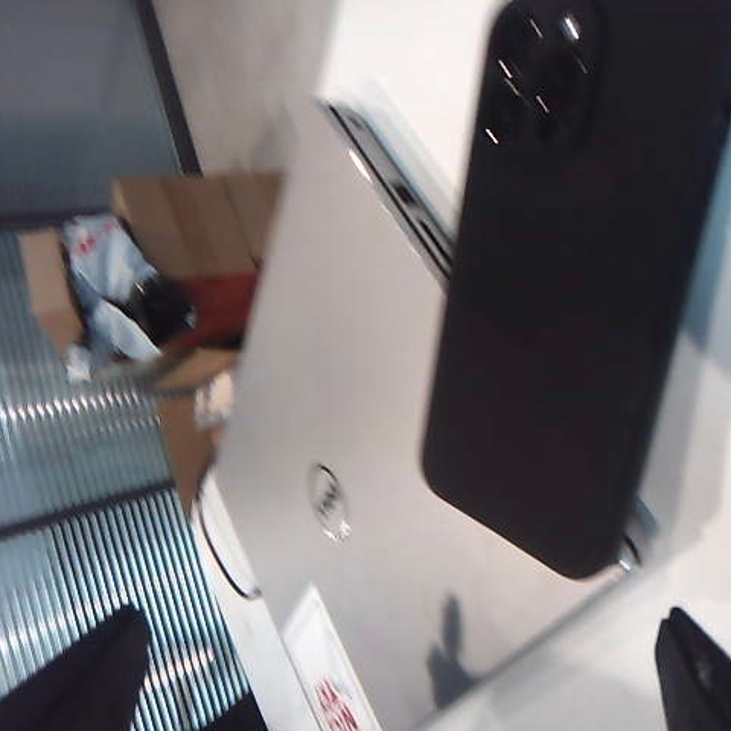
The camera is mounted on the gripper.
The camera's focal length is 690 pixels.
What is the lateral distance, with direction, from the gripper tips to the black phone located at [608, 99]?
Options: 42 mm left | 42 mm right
42 mm right
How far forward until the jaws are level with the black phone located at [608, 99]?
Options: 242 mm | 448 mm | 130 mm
130 mm
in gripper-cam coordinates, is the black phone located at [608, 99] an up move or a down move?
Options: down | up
up
